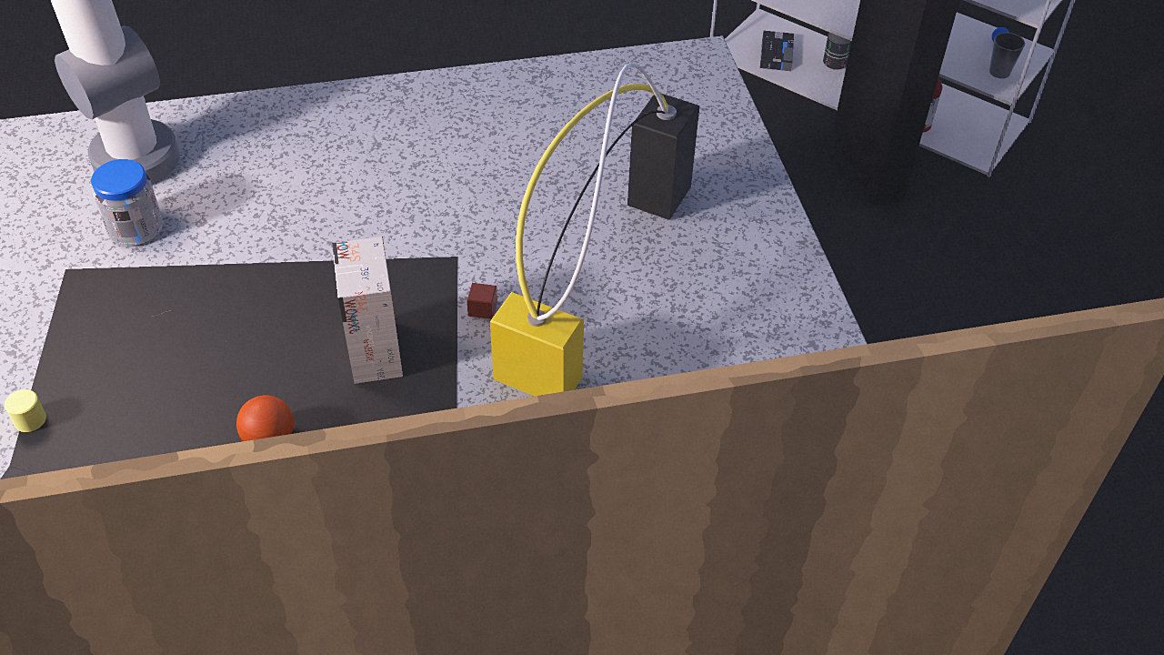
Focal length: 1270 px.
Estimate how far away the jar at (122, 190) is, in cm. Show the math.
Actual size ≈ 11.6 cm
Edge pixels: (112, 161), (140, 243)
Size in the image = √((140 - 112)² + (243 - 161)²) = 87 px
Depth = focal length · actual size / size in the image = 1270 · 11.6 / 87 = 169.3 cm
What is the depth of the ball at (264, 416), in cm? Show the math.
Actual size ≈ 6.4 cm
Edge pixels: (236, 421), (291, 412)
Size in the image = √((291 - 236)² + (421 - 412)²) = 56 px
Depth = focal length · actual size / size in the image = 1270 · 6.4 / 56 = 145.1 cm
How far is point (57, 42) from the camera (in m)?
3.43
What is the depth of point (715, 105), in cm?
198.3
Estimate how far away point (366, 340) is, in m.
1.55
